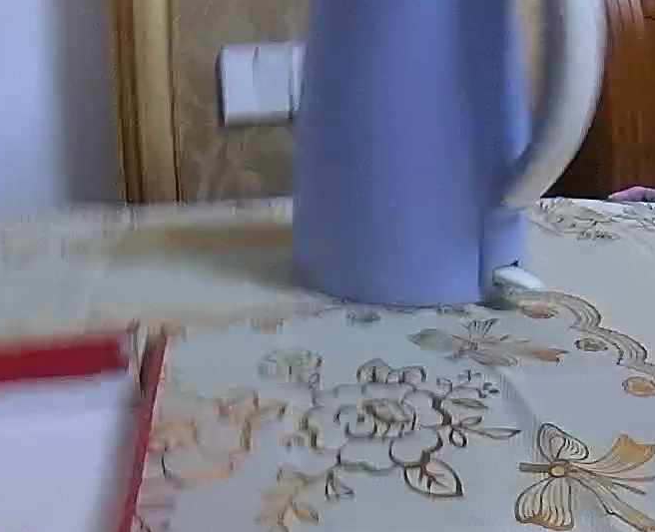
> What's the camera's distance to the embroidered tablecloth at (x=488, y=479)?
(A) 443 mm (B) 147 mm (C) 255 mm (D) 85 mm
(C) 255 mm
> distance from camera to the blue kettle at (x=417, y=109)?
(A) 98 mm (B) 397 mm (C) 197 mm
(B) 397 mm
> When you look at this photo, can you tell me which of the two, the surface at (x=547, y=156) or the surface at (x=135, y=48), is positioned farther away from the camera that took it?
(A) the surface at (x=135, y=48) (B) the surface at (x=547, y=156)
(A) the surface at (x=135, y=48)
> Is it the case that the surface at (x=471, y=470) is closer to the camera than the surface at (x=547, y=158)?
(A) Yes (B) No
(A) Yes
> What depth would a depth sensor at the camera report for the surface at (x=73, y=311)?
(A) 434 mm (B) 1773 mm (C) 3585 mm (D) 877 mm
(A) 434 mm
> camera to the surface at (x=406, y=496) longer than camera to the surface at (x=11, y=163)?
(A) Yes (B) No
(B) No
